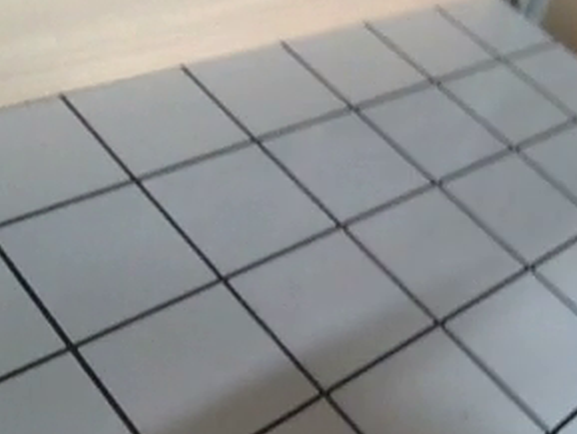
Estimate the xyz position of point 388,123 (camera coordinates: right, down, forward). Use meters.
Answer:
(0.083, -0.077, 0.654)

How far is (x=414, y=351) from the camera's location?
1.593 ft

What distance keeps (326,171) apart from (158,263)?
0.512 ft

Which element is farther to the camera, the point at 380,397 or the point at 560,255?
the point at 560,255

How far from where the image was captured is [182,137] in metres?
0.591

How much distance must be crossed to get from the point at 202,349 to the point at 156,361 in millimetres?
27

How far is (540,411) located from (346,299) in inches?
5.57

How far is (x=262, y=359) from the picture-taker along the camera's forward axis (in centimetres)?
46.3

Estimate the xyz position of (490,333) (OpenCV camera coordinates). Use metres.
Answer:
(0.133, 0.076, 0.508)

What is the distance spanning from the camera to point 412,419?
0.449 m

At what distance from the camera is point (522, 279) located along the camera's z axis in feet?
1.804

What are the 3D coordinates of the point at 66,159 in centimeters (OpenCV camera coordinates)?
(-14.4, -3.7, 55.2)

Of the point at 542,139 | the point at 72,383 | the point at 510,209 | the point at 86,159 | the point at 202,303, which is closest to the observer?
the point at 72,383

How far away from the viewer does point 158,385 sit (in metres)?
0.438

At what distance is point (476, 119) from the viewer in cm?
68.5

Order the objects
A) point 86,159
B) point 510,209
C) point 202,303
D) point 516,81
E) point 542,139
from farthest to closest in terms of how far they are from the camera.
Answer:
point 516,81
point 542,139
point 510,209
point 86,159
point 202,303

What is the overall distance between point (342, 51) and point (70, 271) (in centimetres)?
34.1

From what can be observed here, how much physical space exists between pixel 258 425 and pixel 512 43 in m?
0.527

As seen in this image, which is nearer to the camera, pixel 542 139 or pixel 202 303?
pixel 202 303

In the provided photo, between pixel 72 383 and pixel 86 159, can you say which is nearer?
pixel 72 383

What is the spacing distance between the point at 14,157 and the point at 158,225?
0.344 feet

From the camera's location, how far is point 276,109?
637mm

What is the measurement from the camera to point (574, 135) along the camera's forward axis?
2.291 feet
